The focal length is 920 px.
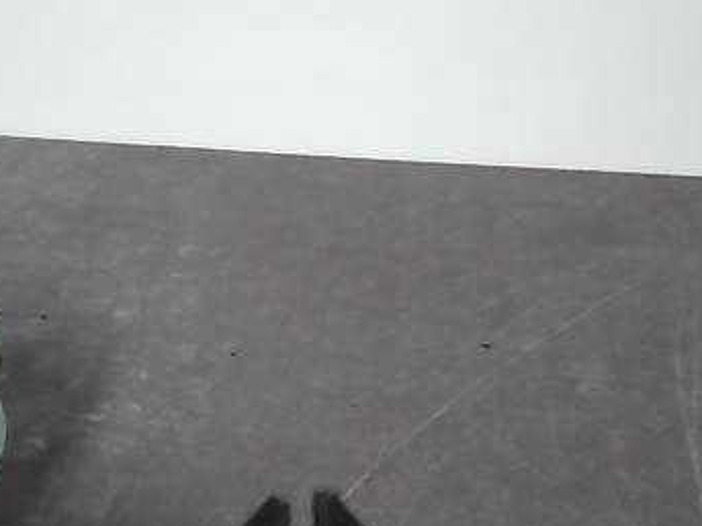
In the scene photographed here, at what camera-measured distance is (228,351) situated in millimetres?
449

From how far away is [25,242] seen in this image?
54.8 centimetres

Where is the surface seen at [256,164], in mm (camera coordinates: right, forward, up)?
(-73, 711, 76)

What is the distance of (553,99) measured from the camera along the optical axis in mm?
724

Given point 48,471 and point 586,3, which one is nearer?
point 48,471

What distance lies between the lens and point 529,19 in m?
0.699

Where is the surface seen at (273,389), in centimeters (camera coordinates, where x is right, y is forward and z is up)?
(-3.6, 41.9, -5.8)

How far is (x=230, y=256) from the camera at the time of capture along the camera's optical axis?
0.550m

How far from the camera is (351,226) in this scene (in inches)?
23.97

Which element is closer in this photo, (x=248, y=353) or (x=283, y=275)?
(x=248, y=353)

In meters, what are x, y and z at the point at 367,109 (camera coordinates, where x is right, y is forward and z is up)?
(0.012, 0.729, 0.120)

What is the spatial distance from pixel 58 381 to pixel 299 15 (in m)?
0.386

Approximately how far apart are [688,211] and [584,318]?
21.4 centimetres

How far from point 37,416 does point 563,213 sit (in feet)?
1.323

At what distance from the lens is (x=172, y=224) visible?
0.591 meters

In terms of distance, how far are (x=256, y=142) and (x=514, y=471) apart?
43.1 centimetres

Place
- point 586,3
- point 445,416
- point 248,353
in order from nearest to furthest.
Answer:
point 445,416
point 248,353
point 586,3

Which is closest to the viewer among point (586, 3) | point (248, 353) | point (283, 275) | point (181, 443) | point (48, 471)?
point (48, 471)

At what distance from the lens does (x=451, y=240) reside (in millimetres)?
598

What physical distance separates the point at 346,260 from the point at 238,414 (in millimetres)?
177

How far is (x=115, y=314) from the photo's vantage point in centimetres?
47.4

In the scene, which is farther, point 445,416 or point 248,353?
point 248,353

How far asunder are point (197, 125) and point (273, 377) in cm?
35.9
